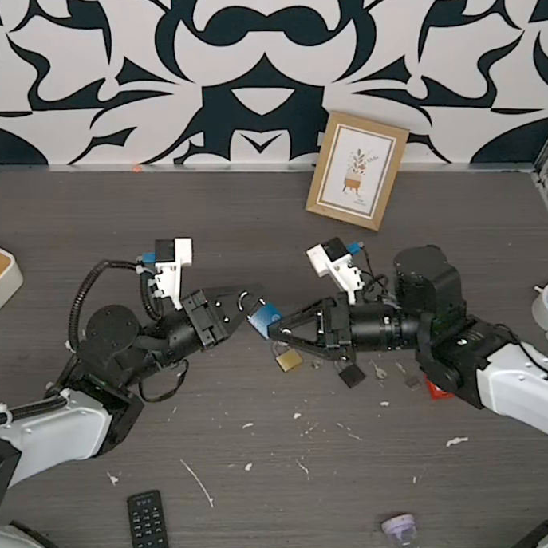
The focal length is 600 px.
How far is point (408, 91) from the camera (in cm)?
116.8
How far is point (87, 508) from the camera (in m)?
0.83
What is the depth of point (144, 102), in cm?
115.6
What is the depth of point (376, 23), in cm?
105.1
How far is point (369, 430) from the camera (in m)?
0.90
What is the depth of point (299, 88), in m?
1.16
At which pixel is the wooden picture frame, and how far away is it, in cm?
(357, 166), 111.7 cm
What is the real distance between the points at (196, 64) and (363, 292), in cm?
56.8
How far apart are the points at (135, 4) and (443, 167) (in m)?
0.71
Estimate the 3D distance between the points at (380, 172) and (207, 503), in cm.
63.1
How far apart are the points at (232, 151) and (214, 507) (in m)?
0.69
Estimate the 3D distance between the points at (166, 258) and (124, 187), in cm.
52.3
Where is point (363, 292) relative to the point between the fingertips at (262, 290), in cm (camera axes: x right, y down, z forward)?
12.3, 0.1, -1.4
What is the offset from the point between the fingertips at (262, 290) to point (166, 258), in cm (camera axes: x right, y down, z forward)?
-12.0, -4.1, -1.4
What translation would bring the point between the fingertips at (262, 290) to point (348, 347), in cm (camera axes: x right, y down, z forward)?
9.3, 5.7, -7.6
